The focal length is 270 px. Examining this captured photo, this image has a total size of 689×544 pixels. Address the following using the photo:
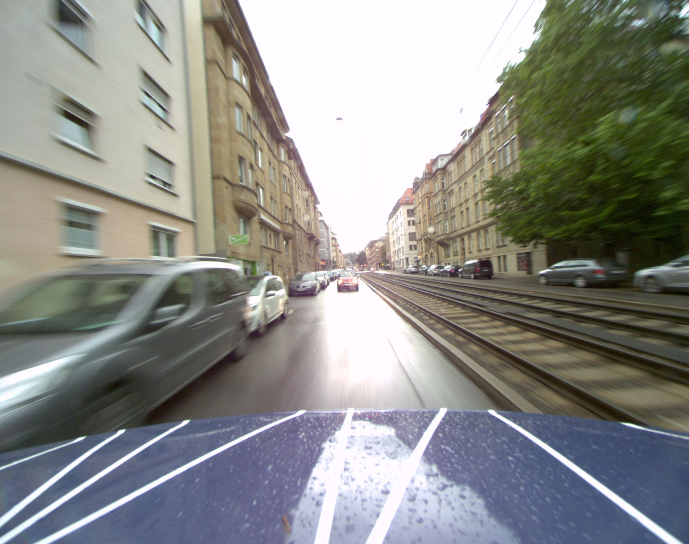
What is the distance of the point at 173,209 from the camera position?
10950 mm

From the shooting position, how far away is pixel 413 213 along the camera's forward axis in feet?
257

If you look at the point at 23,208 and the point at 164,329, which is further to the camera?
the point at 23,208

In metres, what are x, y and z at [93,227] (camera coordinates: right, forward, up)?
(-6.85, 7.67, 1.21)

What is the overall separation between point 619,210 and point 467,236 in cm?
2444

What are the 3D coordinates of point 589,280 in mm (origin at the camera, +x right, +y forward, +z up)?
(11782, 12889, -432)

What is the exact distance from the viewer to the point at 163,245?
417 inches

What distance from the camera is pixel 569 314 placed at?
24.9 ft

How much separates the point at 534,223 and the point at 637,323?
12828 millimetres

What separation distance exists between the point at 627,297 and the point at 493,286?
5.56 meters

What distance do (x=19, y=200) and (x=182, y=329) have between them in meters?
5.92

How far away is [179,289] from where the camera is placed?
363cm

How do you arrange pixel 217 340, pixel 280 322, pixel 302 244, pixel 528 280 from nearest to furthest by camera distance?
pixel 217 340
pixel 280 322
pixel 528 280
pixel 302 244

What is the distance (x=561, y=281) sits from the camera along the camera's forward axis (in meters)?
14.7

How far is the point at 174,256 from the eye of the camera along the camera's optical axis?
11044 millimetres

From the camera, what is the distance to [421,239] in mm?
61010

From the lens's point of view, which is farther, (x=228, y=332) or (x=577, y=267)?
(x=577, y=267)

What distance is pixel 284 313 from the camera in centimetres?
904

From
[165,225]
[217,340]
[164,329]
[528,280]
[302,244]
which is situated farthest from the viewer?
[302,244]

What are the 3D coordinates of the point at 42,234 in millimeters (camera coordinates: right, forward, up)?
(-6750, 6311, 835)

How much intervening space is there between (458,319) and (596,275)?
32.5 ft

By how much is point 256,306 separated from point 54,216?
5082mm

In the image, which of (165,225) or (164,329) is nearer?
(164,329)
